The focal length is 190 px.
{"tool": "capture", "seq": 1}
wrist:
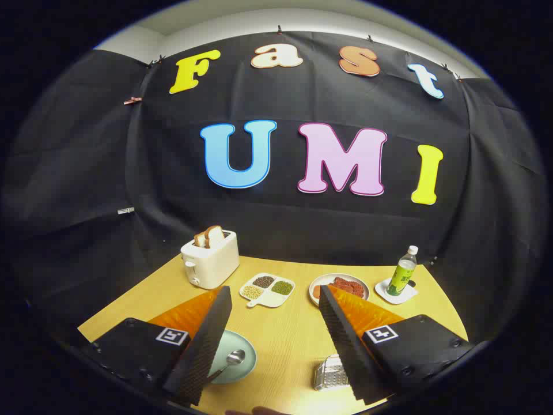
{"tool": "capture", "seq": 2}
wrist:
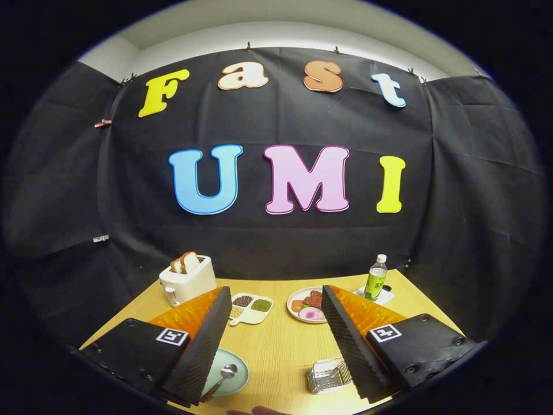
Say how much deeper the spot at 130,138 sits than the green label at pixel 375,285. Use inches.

7.2 in, approximately.

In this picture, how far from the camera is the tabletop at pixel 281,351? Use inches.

14.1 in from the camera.

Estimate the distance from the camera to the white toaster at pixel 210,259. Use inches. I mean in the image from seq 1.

Roughly 21.7 in.

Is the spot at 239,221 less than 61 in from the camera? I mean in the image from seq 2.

yes

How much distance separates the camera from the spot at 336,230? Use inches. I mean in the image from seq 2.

Estimated at 31.7 in.

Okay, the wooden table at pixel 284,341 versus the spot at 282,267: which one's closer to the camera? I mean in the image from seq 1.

The wooden table at pixel 284,341 is closest.

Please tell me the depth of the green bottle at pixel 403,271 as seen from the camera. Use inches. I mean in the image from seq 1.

18.0 in or so.

